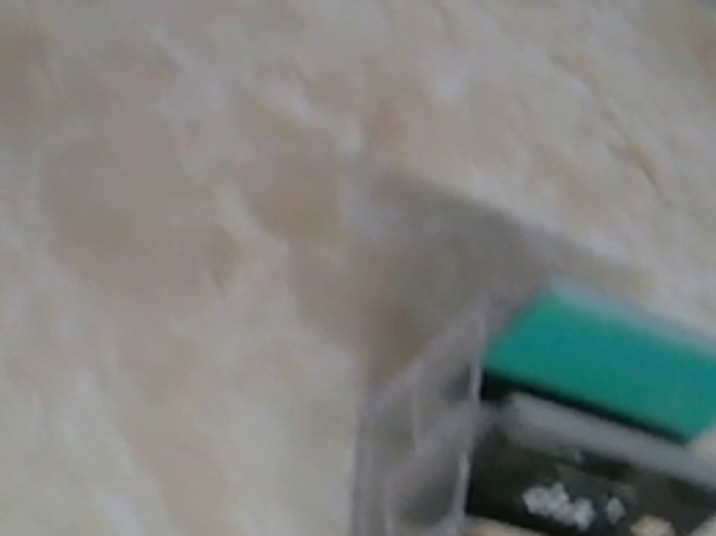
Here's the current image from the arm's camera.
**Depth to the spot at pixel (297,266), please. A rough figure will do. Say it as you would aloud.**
Thirty-nine centimetres

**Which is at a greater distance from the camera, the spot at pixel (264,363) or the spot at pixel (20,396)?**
The spot at pixel (264,363)

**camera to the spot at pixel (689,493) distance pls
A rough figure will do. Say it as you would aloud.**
Thirty-six centimetres

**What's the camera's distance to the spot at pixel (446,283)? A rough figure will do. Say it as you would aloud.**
Forty-two centimetres

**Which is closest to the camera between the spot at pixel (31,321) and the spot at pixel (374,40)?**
The spot at pixel (31,321)

